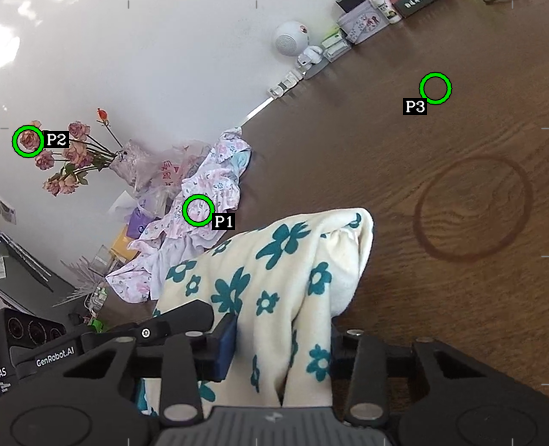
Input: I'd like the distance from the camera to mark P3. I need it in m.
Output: 0.26
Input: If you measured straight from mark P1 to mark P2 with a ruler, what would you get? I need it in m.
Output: 0.66
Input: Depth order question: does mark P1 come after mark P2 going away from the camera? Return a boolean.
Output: false
